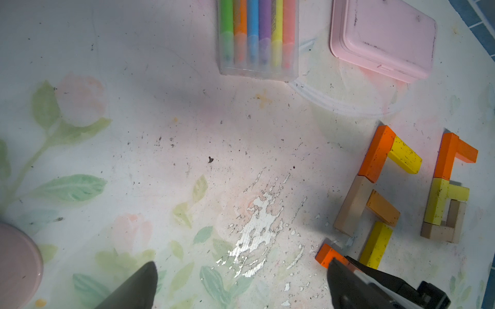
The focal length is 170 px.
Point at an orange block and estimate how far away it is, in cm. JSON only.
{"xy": [384, 137], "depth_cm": 28.2}
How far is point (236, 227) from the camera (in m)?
0.22
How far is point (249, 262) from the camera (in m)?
0.23
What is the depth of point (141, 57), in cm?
17.6
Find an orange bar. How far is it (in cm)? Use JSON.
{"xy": [379, 205], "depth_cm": 29.2}
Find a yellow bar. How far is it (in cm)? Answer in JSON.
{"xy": [404, 157], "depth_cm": 30.3}
